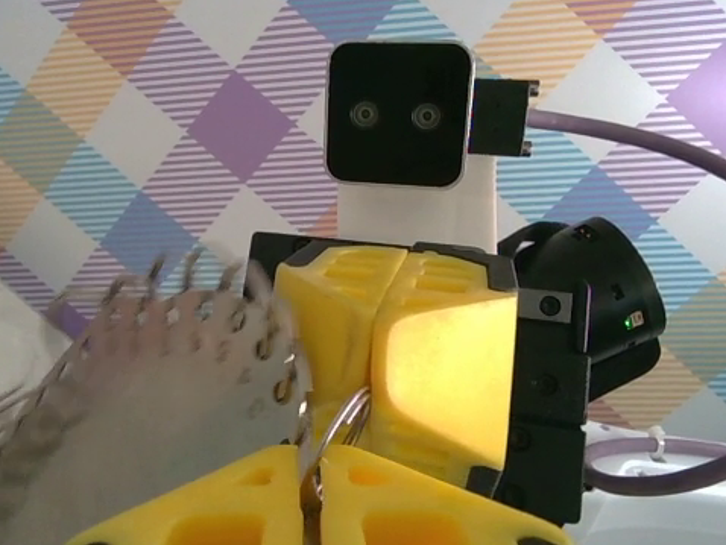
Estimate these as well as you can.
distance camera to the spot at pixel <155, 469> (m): 0.113
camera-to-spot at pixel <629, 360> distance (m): 0.257
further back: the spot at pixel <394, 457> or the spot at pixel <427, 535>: spot at pixel <394, 457>
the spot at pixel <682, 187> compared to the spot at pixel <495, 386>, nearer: spot at pixel <495, 386>
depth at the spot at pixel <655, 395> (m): 0.707
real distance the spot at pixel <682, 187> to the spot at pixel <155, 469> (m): 0.657
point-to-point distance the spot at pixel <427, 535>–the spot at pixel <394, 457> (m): 0.032
